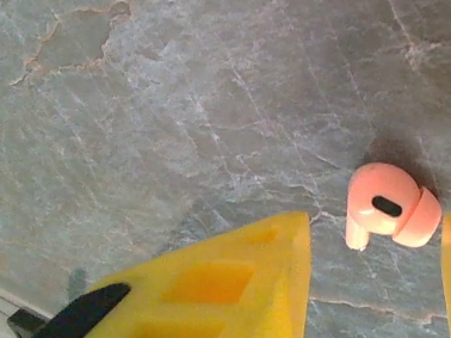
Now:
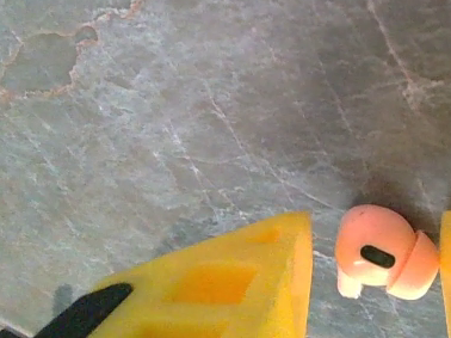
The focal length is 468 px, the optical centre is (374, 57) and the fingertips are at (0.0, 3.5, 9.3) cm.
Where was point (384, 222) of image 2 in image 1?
[391, 176]
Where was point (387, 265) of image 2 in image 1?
[394, 214]
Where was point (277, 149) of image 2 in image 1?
[291, 114]
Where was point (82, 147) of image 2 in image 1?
[110, 119]
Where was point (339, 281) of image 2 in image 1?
[348, 233]
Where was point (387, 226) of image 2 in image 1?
[394, 180]
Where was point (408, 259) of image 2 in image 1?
[413, 212]
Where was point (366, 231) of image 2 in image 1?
[376, 184]
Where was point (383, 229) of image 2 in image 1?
[391, 183]
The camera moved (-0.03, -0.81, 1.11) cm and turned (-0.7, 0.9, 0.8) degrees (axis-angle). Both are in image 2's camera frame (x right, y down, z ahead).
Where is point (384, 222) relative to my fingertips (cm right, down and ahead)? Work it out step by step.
Match in image 1: (391, 176)
Lens distortion: small
With the camera's turn undone = (391, 176) rotated by (0.7, -0.9, -0.8) degrees = (385, 170)
Disparity in y = 170 - 222 = -52 px
Pixels from centre = 170 - 57 = 113 px
Depth = (focal length · move down - pixels from centre · move ahead) / disparity = (468 · (-0.81) - 113 · 1.11) / (-52) = (-379.08 - 125.43) / (-52) = -504.51 / (-52) = 9.7 cm
Right of the camera = (x - centre x) · depth / focal length = (384 - 374) · 9.7 / 468 = 0.2 cm
Down from the camera = (y - centre y) · depth / focal length = (222 - 57) · 9.7 / 468 = 3.4 cm
From the fingertips = (right, down, depth) - fingertips = (0.2, 3.4, 9.7) - (0.0, 3.5, 9.3) = (0.2, -0.1, 0.4) cm
If I closed now, would that point be between the fingertips? yes
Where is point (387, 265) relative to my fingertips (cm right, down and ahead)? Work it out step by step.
Match in image 1: (394, 214)
Lens distortion: small
With the camera's turn undone = (394, 214) rotated by (0.7, -0.9, -0.8) degrees = (389, 207)
Disparity in y = 207 - 265 = -58 px
Pixels from centre = 207 - 57 = 150 px
Depth = (focal length · move down - pixels from centre · move ahead) / disparity = (468 · (-0.81) - 150 · 1.11) / (-58) = (-379.08 - 166.5) / (-58) = -545.58 / (-58) = 9.4 cm
Right of the camera = (x - centre x) · depth / focal length = (387 - 374) · 9.4 / 468 = 0.3 cm
Down from the camera = (y - centre y) · depth / focal length = (265 - 57) · 9.4 / 468 = 4.2 cm
From the fingertips = (right, down, depth) - fingertips = (0.3, 4.2, 9.4) - (0.0, 3.5, 9.3) = (0.3, 0.7, 0.1) cm
If I closed now, would that point be between the fingertips? yes
